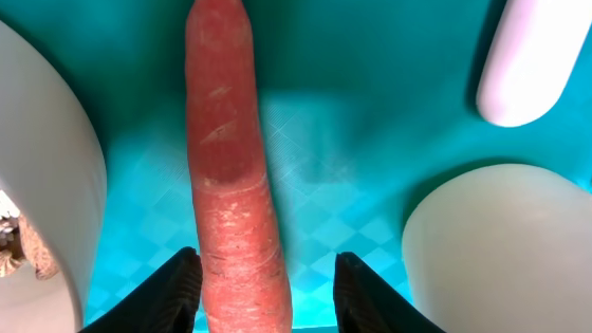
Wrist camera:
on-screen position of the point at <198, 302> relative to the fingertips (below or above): below
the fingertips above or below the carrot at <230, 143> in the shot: below
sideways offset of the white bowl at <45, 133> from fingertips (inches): left: 2
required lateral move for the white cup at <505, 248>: right
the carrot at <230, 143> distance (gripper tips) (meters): 0.04
